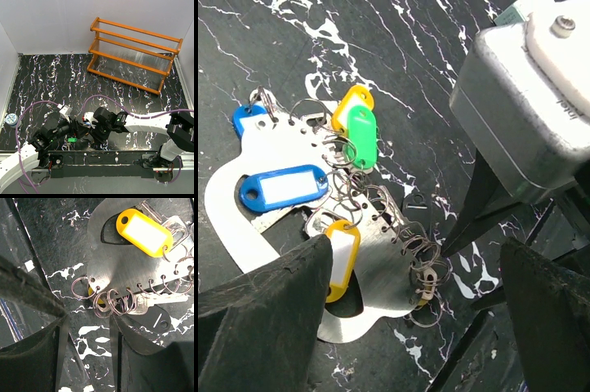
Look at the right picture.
Q1. The long blue tag at (283, 188) is how far from the camera?
A1. The depth is 199 mm.

Q2. Figure out the distance from the fingertips to the green tag at (362, 137).
A2. roughly 119 mm

Q3. Quick one: lateral offset from the jaws to the long blue tag at (283, 188)?
A3. Estimate: 75 mm left.

